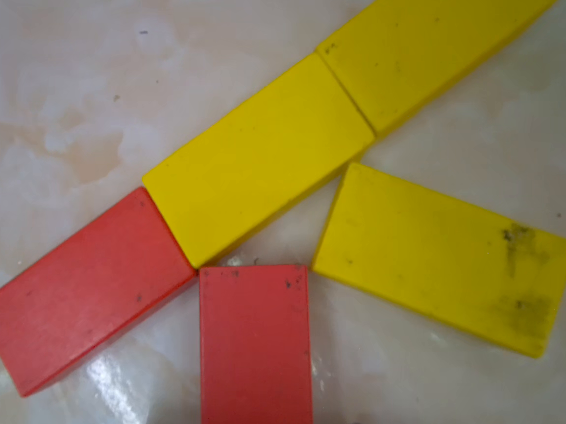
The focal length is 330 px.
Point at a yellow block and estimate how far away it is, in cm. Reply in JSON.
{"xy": [414, 246], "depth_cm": 9.3}
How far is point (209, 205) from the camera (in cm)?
9.5
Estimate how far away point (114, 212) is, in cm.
9.5
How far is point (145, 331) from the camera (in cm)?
10.8
